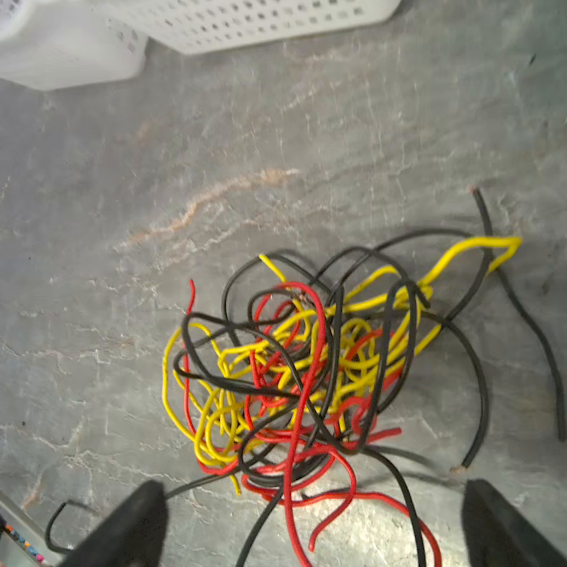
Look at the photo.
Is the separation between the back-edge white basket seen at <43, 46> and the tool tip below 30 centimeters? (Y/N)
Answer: N
